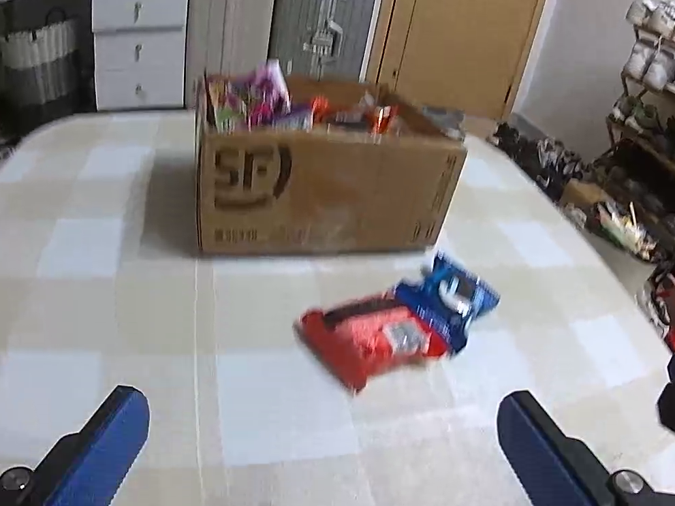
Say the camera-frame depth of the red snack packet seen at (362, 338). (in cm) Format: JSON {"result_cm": 27.1}
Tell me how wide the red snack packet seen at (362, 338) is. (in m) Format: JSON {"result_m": 0.053}
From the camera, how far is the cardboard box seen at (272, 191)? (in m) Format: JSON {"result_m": 0.308}
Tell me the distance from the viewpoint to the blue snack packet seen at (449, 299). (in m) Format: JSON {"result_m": 0.303}
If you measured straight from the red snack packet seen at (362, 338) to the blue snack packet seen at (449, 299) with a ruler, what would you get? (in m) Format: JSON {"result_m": 0.079}
